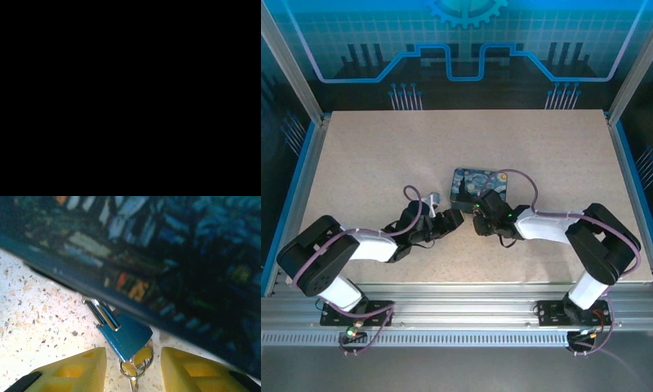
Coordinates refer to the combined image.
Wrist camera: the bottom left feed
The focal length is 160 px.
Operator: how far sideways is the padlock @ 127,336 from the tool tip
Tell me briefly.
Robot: Roughly 0.4 centimetres left.
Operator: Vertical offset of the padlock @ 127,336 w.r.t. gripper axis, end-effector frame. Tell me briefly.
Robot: Should be 1.4 centimetres up.
